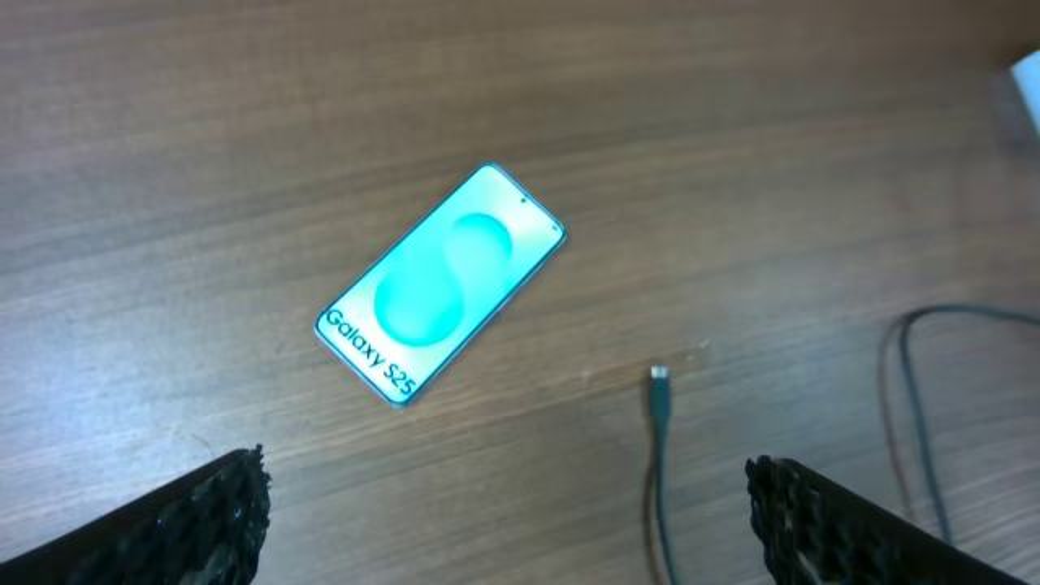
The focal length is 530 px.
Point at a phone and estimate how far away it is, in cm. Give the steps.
Pixel: (410, 314)
Edge pixels: (354, 369), (526, 191)
Size in pixels = sqrt((526 - 354)^2 + (369 - 191)^2) = 248 px
True size: about 14.5 cm
Distance = focal length * true size / size in pixels = 530 * 14.5 / 248 = 31.0 cm
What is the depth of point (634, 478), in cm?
30.6
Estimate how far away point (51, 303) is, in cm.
27.4
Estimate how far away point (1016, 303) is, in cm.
38.0
